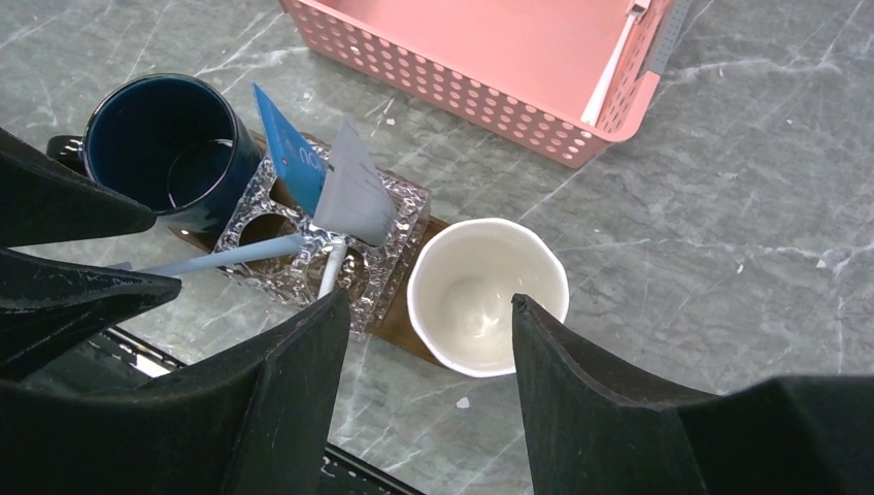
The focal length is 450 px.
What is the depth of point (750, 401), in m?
0.037
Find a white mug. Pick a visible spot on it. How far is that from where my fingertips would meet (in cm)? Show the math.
Where the fingertips would meet: at (427, 301), depth ~ 14.9 cm
White mug: at (484, 294), depth ~ 25.1 cm
Forward = object depth - fingertip depth = 25.1 - 14.9 = 10.2 cm
Right of the fingertips ~ 2.8 cm
Down from the fingertips ~ 0.9 cm
Straight-line distance = sqrt(forward**2 + right**2 + down**2) = sqrt(10.2**2 + 2.8**2 + 0.9**2) = 10.6 cm
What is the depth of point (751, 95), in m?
0.416
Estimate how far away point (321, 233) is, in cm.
26.4
